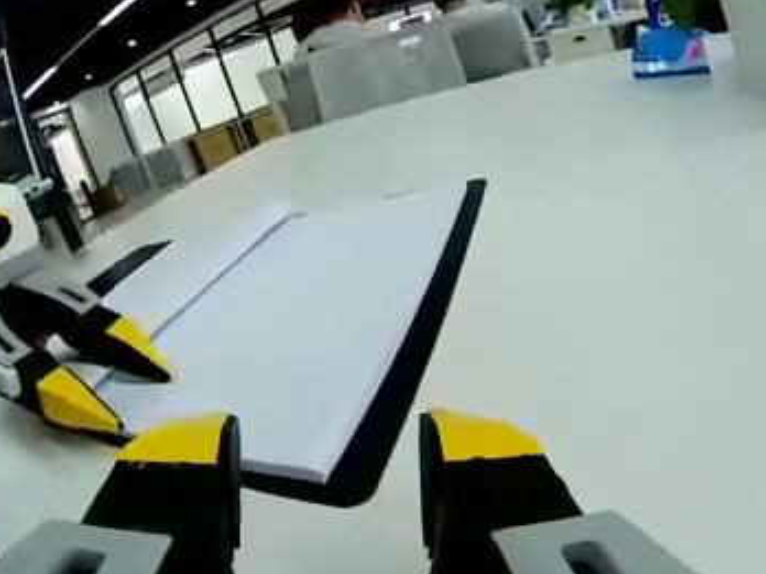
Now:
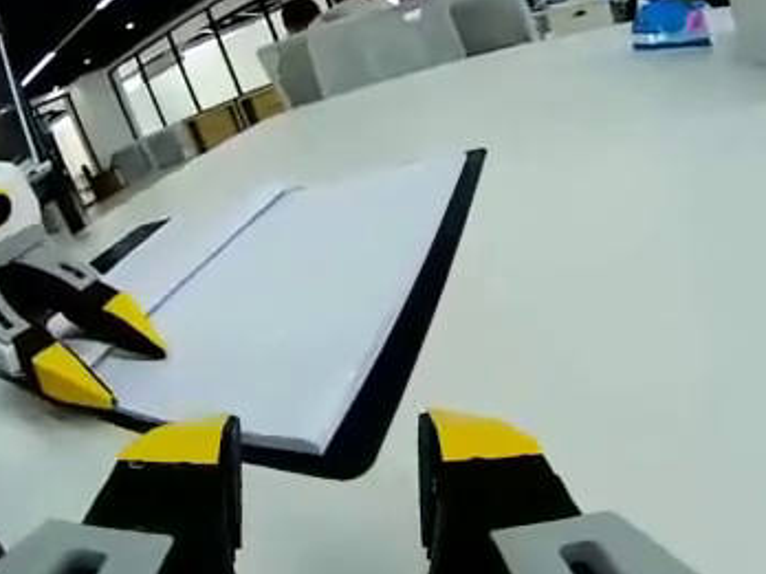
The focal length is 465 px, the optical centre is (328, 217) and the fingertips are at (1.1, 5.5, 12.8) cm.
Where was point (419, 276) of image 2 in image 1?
[421, 304]
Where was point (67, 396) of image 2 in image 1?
[70, 421]
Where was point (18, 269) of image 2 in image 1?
[17, 292]
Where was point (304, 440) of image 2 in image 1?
[307, 469]
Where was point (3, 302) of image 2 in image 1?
[2, 325]
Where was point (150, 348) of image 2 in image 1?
[154, 371]
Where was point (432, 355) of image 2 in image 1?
[434, 380]
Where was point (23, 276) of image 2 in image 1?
[22, 299]
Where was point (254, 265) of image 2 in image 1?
[256, 290]
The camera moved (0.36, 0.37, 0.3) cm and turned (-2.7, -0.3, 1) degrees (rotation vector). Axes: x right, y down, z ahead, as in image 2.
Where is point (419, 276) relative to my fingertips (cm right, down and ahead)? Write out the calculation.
Same point in image 1: (421, 304)
Lens distortion: small
Without the rotation = (421, 304) rotated by (2.7, 0.3, -1) degrees = (424, 280)
Shift in x = 424 - 419 = 5 px, too small to triangulate
Estimated depth ≈ 23.8 cm
Right of the camera = (x - centre x) × depth / focal length = (419 - 328) × 23.8 / 465 = 4.7 cm
Down from the camera = (y - centre y) × depth / focal length = (276 - 217) × 23.8 / 465 = 3.0 cm
From the fingertips = (right, down, depth) - fingertips = (4.7, 3.0, 23.8) - (1.1, 5.5, 12.8) = (3.6, -2.5, 11.0) cm
Would closing now pinch that exact spot? no
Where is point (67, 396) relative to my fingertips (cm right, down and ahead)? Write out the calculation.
Same point in image 1: (70, 421)
Lens distortion: too large to triangulate
Estimated depth ≈ 20.7 cm
Right of the camera ≈ -14.0 cm
Down from the camera ≈ 9.6 cm
From the fingertips = (right, down, depth) - fingertips = (-14.0, 9.6, 20.7) - (1.1, 5.5, 12.8) = (-15.1, 4.1, 7.9) cm
Would closing now pinch that exact spot? no
